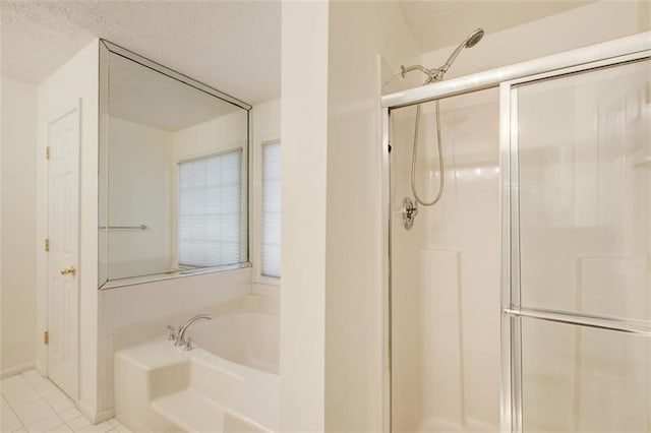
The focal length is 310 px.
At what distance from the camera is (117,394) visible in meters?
2.00

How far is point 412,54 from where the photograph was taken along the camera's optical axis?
180cm

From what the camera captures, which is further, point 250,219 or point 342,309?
point 250,219

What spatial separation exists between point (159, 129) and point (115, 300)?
132 cm

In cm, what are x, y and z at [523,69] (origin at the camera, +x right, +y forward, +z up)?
(65, 103, 49)

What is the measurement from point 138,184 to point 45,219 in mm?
1018

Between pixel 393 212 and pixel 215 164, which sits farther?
pixel 215 164

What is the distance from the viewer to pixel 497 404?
5.81ft

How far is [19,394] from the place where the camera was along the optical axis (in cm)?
227

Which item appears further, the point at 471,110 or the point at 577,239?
the point at 471,110

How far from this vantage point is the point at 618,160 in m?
1.11

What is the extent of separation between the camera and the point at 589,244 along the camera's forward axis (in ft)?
3.90

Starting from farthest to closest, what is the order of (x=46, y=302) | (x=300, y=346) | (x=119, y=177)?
(x=46, y=302), (x=119, y=177), (x=300, y=346)

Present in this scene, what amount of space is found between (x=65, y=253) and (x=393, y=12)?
2713 mm

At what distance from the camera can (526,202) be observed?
3.69 feet

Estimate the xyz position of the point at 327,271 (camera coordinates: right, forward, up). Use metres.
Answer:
(0.00, 0.97, -0.17)

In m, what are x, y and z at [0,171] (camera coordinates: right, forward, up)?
(-2.63, 2.51, 0.37)

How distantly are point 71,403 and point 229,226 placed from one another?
66.1 inches

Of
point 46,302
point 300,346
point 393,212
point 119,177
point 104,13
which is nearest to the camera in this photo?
point 300,346

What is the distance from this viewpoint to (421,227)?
6.35ft

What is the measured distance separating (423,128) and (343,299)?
4.51 ft

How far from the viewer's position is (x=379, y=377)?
1.30 metres

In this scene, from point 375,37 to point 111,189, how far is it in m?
1.91
